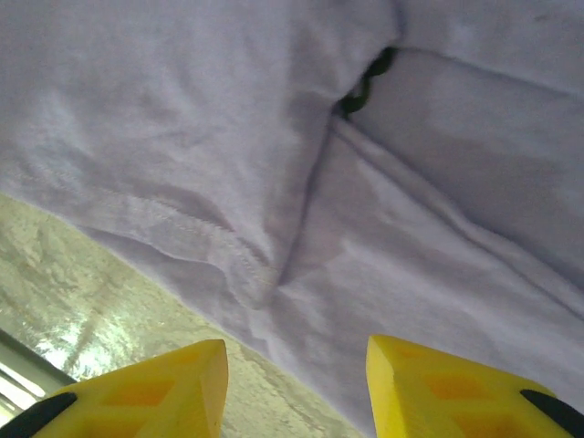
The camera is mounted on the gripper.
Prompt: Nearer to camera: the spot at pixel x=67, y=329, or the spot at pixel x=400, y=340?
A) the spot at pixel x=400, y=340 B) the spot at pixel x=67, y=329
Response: A) the spot at pixel x=400, y=340

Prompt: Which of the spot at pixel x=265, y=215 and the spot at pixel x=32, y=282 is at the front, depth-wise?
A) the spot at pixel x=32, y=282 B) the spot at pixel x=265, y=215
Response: B) the spot at pixel x=265, y=215

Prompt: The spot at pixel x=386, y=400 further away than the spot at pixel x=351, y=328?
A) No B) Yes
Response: A) No

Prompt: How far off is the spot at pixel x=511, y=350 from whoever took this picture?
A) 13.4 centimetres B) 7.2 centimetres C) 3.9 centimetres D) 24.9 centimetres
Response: A) 13.4 centimetres

